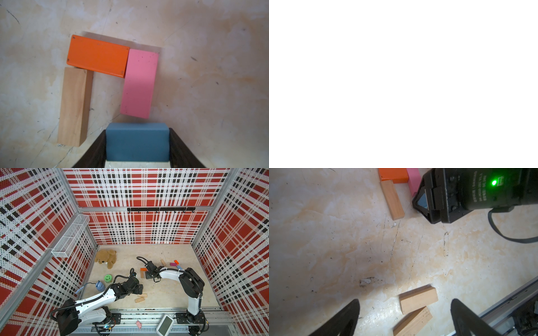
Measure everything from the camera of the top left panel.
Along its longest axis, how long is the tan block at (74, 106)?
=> 75 mm
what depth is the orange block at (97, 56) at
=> 94 mm
